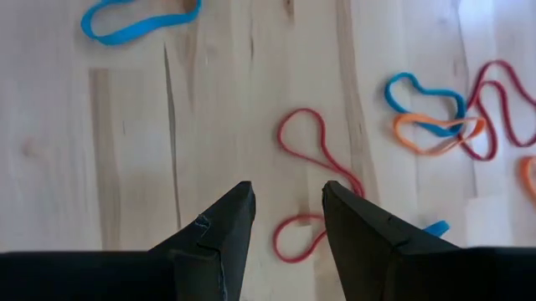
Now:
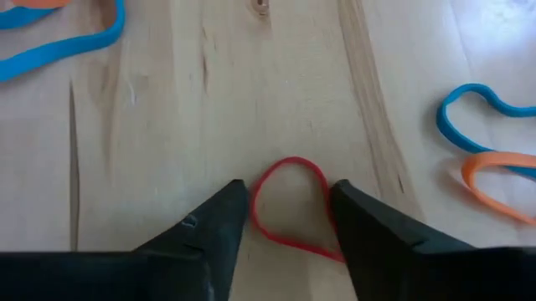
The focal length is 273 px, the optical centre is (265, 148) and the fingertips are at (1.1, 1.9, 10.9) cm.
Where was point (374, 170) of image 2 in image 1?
[346, 117]
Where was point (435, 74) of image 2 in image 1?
[387, 66]
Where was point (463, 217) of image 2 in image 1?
[390, 149]
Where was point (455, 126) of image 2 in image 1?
[393, 97]
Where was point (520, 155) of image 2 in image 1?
[423, 116]
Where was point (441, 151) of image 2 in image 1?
[384, 111]
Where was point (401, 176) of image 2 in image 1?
[361, 123]
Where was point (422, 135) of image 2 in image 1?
[375, 101]
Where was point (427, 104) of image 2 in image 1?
[380, 83]
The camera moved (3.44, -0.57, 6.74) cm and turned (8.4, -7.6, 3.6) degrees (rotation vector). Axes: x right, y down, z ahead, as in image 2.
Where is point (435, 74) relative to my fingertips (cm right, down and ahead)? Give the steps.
Same point in image 1: (387, 66)
Lens distortion: small
With the camera's turn undone = (387, 66) rotated by (-8.4, 7.6, -3.6) degrees = (424, 95)
Shift in y = 95 − 74 = 21 px
Pixels from centre = 95 − 148 = -53 px
Depth = (focal length × move down − pixels from centre × move ahead) / shift = (273 × (-0.57) − (-53) × 6.74) / 21 = (-155.61 − (-357.22)) / 21 = 201.61 / 21 = 9.6 cm
Right of the camera = (x − centre x) × depth / focal length = (435 − 265) × 9.6 / 273 = 6.0 cm
Down from the camera = (y − centre y) × depth / focal length = (74 − 148) × 9.6 / 273 = -2.6 cm
From the fingertips = (right, down, depth) − fingertips = (6.0, -2.6, 9.6) − (1.1, 1.9, 10.9) = (4.9, -4.5, -1.3) cm
Would closing now pinch that exact spot? no
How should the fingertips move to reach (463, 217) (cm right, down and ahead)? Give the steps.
Same point in image 1: (390, 149)
Lens distortion: small
With the camera's turn undone = (390, 149) rotated by (-8.4, 7.6, -3.6) degrees = (440, 181)
Shift in y = 181 − 217 = -36 px
Pixels from centre = 181 − 148 = 33 px
Depth = (focal length × move down − pixels from centre × move ahead) / shift = (273 × (-0.57) − 33 × 6.74) / (-36) = (-155.61 − 222.42) / (-36) = -378.03 / (-36) = 10.5 cm
Right of the camera = (x − centre x) × depth / focal length = (463 − 265) × 10.5 / 273 = 7.6 cm
Down from the camera = (y − centre y) × depth / focal length = (217 − 148) × 10.5 / 273 = 2.7 cm
From the fingertips = (right, down, depth) − fingertips = (7.6, 2.7, 10.5) − (1.1, 1.9, 10.9) = (6.5, 0.8, -0.4) cm
Would closing now pinch that exact spot? no
